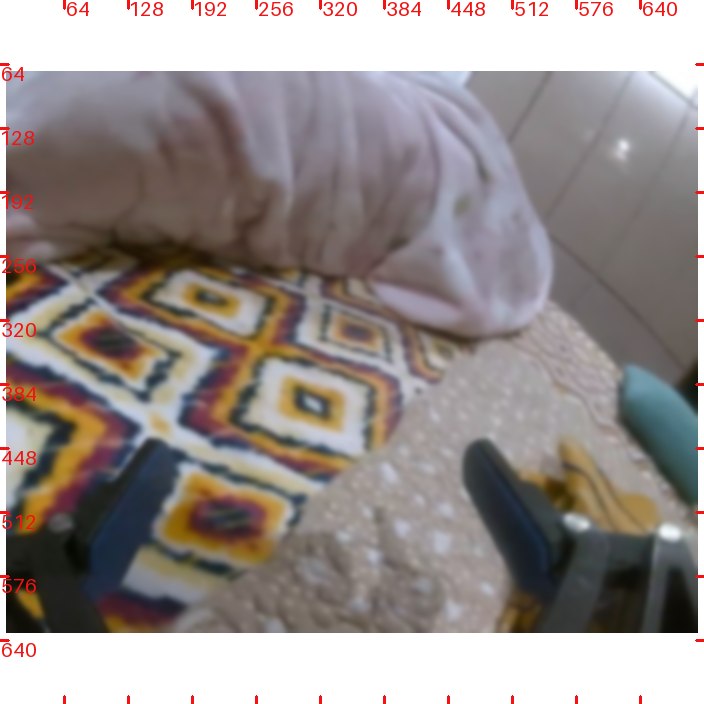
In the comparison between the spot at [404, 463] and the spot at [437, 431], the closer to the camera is the spot at [404, 463].
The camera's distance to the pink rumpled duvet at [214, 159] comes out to 0.232 m.
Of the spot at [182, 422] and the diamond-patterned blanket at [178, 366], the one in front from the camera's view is the spot at [182, 422].
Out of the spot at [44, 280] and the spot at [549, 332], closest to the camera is the spot at [44, 280].
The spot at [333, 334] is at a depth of 0.353 m.
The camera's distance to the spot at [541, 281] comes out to 0.674 m.
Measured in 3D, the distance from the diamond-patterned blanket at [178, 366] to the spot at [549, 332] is 1.021 m.
